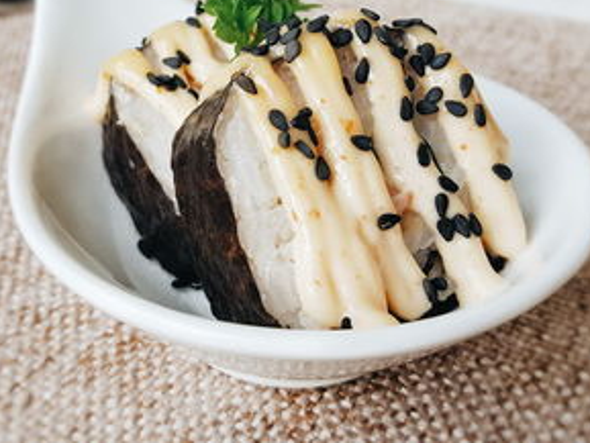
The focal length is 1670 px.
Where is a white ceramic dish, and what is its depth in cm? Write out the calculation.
Position in the image: (143, 290)
Opposite edges: (17, 123), (552, 290)
Apparent size = sqrt((552 - 17)^2 + (290 - 123)^2) = 560 px
Physical size: about 7.8 cm
Depth = focal length * physical size / apparent size = 1670 * 7.8 / 560 = 23.3 cm
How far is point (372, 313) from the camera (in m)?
0.206
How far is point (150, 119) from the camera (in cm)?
23.2
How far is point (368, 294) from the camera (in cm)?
20.6
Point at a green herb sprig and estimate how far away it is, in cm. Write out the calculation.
Position in the image: (250, 7)
Opposite edges: (205, 11), (317, 5)
Apparent size = sqrt((317 - 205)^2 + (11 - 5)^2) = 112 px
Physical size: about 1.5 cm
Depth = focal length * physical size / apparent size = 1670 * 1.5 / 112 = 22.4 cm
